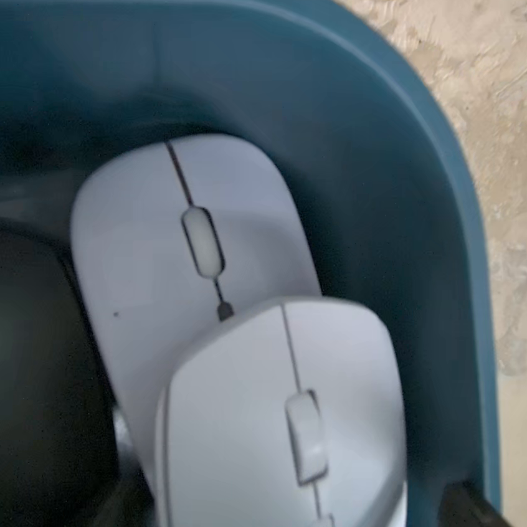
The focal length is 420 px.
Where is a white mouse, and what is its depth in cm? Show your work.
Location: (189, 245)
Edges: (95, 336), (311, 260)
Apparent size = √((311 − 95)² + (336 − 260)²) = 229 px
Real size ≈ 5.0 cm
Distance = focal length × real size / apparent size = 420 × 5.0 / 229 = 9.2 cm
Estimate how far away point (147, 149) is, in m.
0.089
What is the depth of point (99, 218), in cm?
8.5
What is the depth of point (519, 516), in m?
0.200
